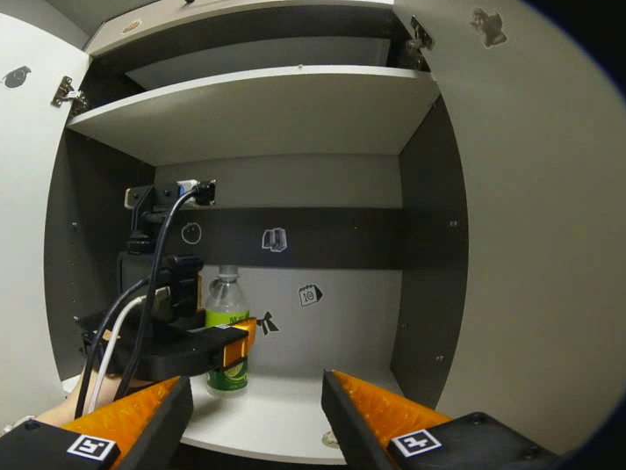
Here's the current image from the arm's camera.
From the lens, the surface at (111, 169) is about 0.36 metres away.
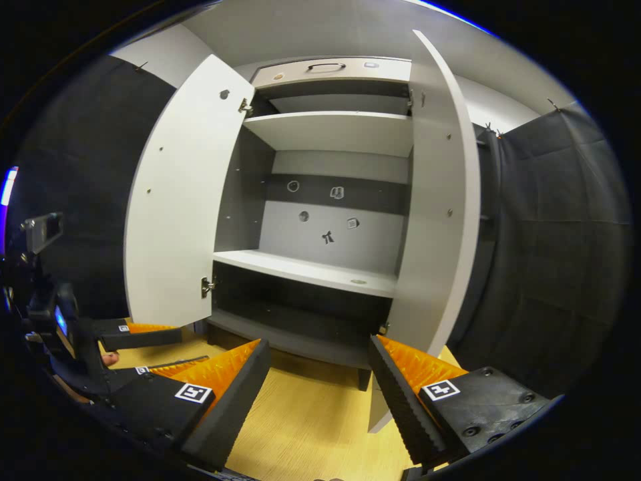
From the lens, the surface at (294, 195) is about 0.73 metres away.
